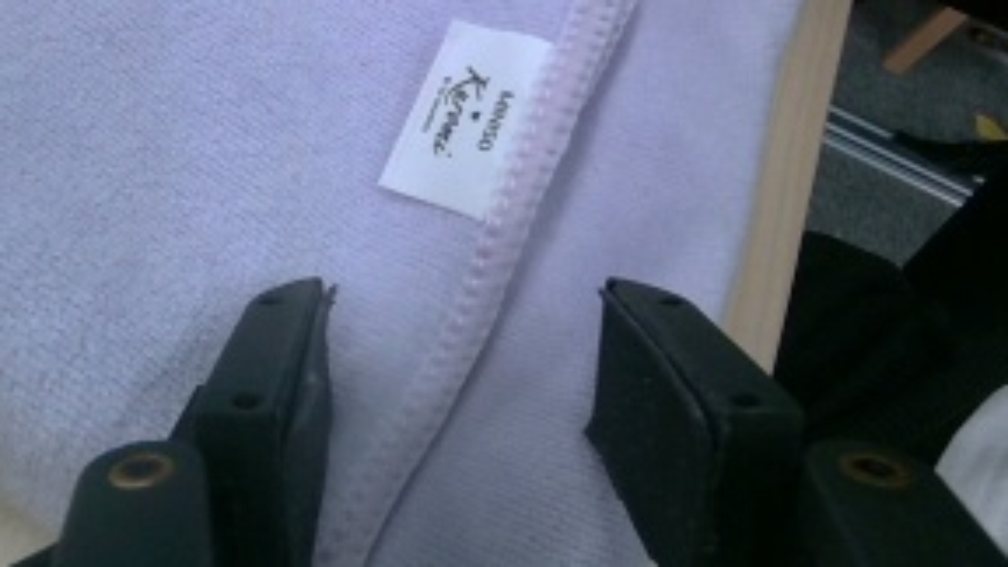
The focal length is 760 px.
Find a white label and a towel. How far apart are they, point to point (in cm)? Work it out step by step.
White label: pixel (463, 113), depth ≈ 13.8 cm
Towel: pixel (85, 99), depth ≈ 12.5 cm
Difference in the image plane ≈ 6.3 cm
Depth difference = 13.8 − 12.5 = 1.3 cm
Distance = √(difference in the image plane² + depth difference²) = √(6.3² + 1.3²) = 6.4 cm
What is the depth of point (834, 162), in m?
1.13
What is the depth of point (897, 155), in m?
1.16
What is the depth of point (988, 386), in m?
0.22
